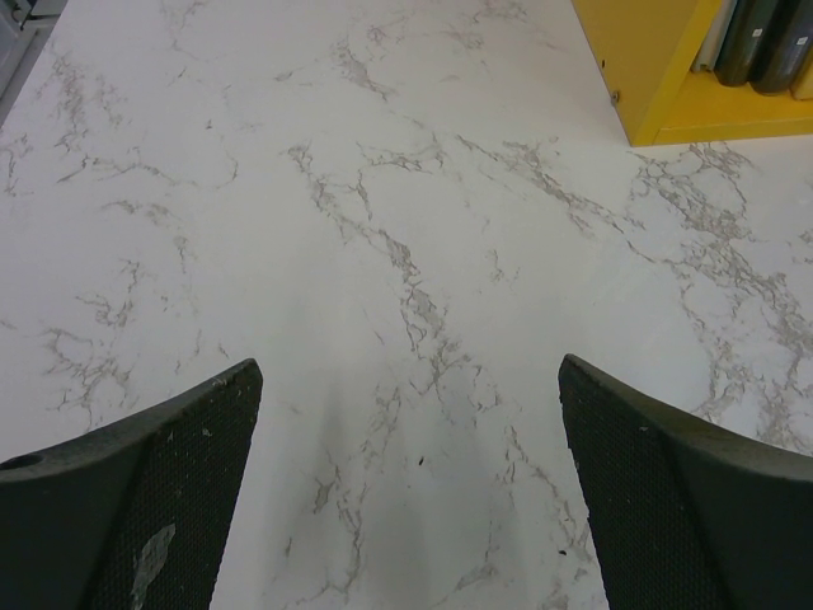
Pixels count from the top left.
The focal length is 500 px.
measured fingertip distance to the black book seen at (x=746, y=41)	27.4 cm
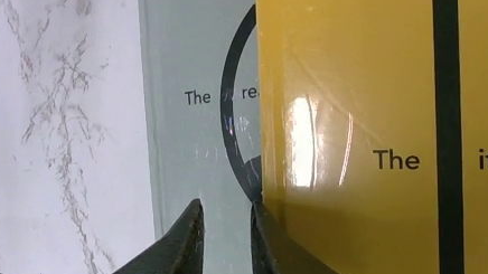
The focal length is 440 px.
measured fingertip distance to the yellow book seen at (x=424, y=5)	8.6 cm
